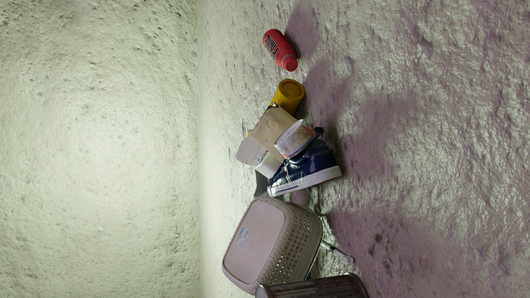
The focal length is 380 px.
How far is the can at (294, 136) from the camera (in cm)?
80.3
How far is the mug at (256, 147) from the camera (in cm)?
122.1
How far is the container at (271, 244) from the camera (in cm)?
88.7
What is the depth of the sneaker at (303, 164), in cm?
89.9
